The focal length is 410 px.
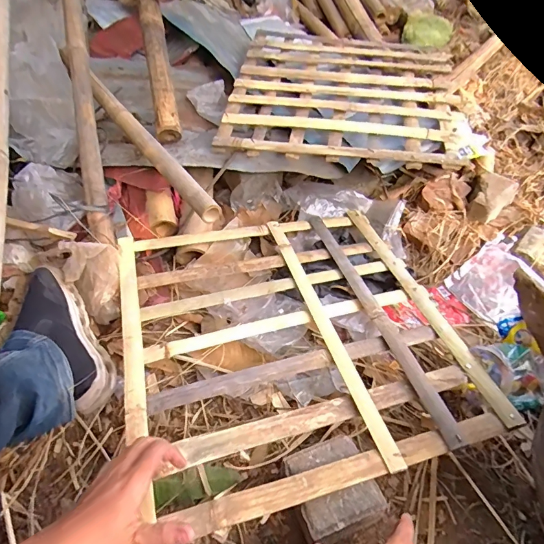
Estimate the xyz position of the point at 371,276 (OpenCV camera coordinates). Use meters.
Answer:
(0.195, 0.008, 0.808)

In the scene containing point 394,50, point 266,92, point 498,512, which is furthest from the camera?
point 394,50

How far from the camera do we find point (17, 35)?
1131 mm

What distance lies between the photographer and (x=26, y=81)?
1.017m

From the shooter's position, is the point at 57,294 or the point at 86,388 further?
the point at 57,294

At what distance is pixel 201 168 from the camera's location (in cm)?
96.8

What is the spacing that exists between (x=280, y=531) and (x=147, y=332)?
1.271 feet

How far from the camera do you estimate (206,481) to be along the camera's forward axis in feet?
1.820

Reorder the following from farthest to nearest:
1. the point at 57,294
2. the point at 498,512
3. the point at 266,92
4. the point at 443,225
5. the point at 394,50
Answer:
the point at 394,50 > the point at 266,92 > the point at 443,225 > the point at 57,294 > the point at 498,512

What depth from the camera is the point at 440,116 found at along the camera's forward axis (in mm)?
964

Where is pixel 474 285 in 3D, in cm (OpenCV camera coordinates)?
(40.0, 2.8, 81.3)

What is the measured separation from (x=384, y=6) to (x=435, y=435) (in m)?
1.444

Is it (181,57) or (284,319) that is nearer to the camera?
(284,319)

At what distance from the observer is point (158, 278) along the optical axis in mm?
731

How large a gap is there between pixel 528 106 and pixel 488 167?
29.5cm

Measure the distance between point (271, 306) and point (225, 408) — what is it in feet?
0.654

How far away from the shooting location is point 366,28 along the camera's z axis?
1331mm

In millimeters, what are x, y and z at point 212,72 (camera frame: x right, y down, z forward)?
(-188, -628, 1292)

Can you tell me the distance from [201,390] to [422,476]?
328mm

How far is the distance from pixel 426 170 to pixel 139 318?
2.354 ft

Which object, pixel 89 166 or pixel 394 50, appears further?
pixel 394 50

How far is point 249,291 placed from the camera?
730 mm

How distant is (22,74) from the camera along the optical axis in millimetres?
993
